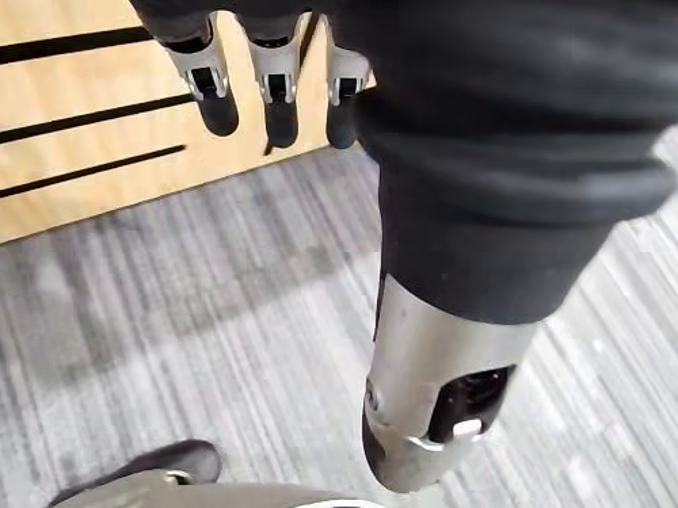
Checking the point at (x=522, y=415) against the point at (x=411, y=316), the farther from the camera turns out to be the point at (x=522, y=415).
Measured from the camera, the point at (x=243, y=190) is 70 cm away.
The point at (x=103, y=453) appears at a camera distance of 53 cm.
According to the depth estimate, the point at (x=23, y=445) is 50 cm from the camera.
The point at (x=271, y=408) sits 61 cm from the camera.
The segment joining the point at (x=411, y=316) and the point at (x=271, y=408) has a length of 59 cm.
